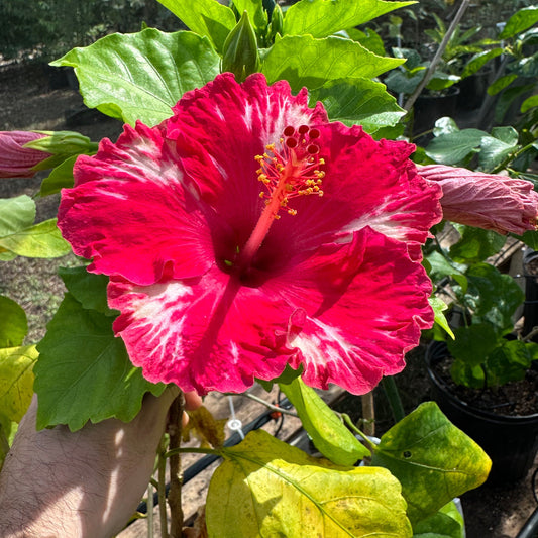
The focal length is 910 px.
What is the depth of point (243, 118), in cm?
43.9
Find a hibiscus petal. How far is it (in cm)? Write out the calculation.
Location: (199, 331)
Edges: (110, 305), (286, 357)
Apparent span = sqrt((286 - 110)^2 + (357 - 305)^2) = 184 px
Physical span: about 8.0 cm
Depth = focal length * physical span / apparent span = 910 * 8.0 / 184 = 39.6 cm
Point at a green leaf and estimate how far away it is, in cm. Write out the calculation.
Location: (141, 71)
Edges: (52, 65), (218, 59)
Apparent span = sqrt((218 - 52)^2 + (65 - 59)^2) = 166 px
Physical span: about 8.7 cm
Depth = focal length * physical span / apparent span = 910 * 8.7 / 166 = 47.7 cm
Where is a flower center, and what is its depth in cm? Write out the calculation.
Location: (285, 181)
Edges: (241, 270), (311, 128)
Apparent span = sqrt((311 - 241)^2 + (270 - 128)^2) = 158 px
Physical span: about 7.6 cm
Depth = focal length * physical span / apparent span = 910 * 7.6 / 158 = 43.8 cm
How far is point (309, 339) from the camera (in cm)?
40.2
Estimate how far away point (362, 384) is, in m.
0.395
